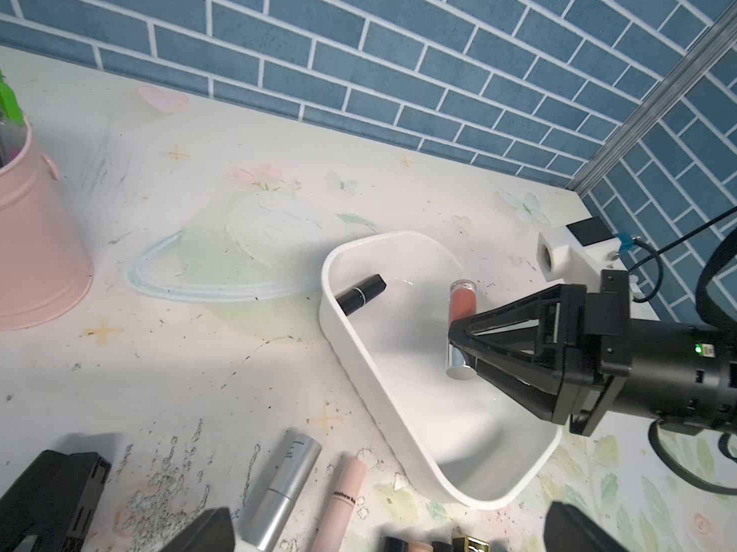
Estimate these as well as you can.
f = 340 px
The lateral move that lines the hand up with the pale pink gloss tube is 4.2 centimetres left.
The approach depth from the fingertips to the pale pink gloss tube is about 9.2 centimetres.
Seen from the wrist camera, the pale pink gloss tube sits off the gripper axis vertically, at 15.6 centimetres down.
